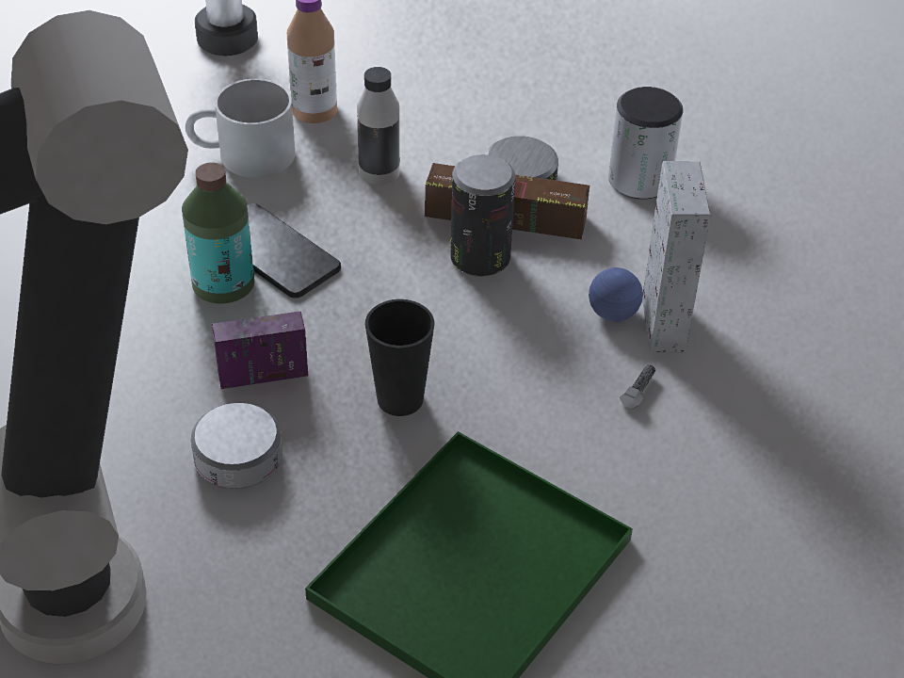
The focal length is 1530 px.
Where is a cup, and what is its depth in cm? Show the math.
Position in the image: (399, 363)
Edge pixels: (399, 299), (399, 415)
Size in pixels = 415 - 299 = 116 px
Real size: about 11.7 cm
Distance from the camera = focal length * real size / size in pixels = 1530 * 11.7 / 116 = 154.3 cm
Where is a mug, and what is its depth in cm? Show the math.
Position in the image: (250, 139)
Edge pixels: (236, 81), (242, 175)
Size in pixels = sqrt((242 - 236)^2 + (175 - 81)^2) = 94 px
Real size: about 11.1 cm
Distance from the camera = focal length * real size / size in pixels = 1530 * 11.1 / 94 = 180.7 cm
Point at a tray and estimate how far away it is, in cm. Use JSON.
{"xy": [470, 566], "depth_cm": 138.6}
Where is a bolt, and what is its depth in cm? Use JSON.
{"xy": [635, 392], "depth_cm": 152.0}
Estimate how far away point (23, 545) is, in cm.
119.7
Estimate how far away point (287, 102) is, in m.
1.77
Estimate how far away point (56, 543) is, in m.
1.21
